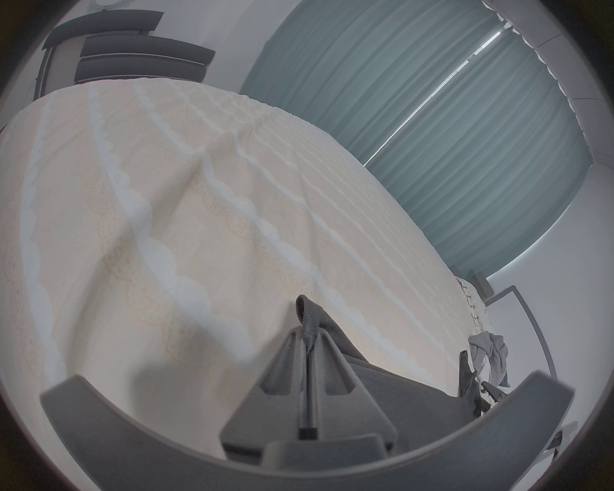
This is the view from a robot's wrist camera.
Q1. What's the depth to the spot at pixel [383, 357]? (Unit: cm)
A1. ~13.1 centimetres

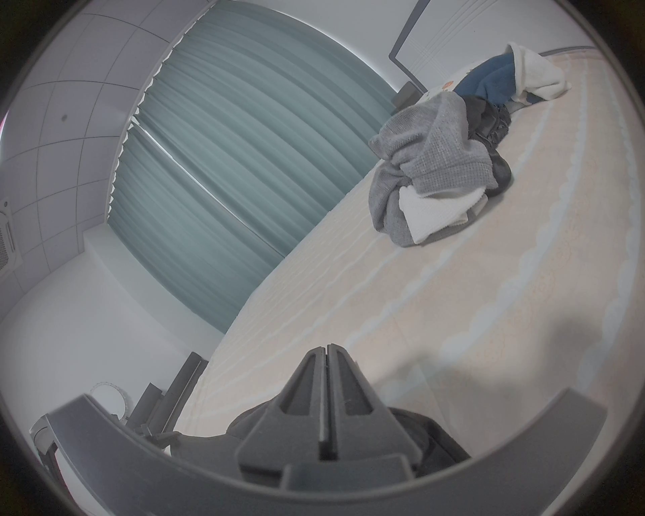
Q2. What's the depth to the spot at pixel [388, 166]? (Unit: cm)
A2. ~25.1 centimetres

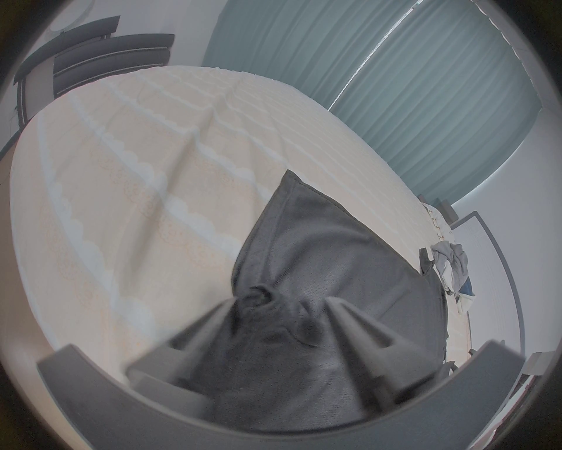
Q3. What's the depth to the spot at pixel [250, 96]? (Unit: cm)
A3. ~32.7 centimetres

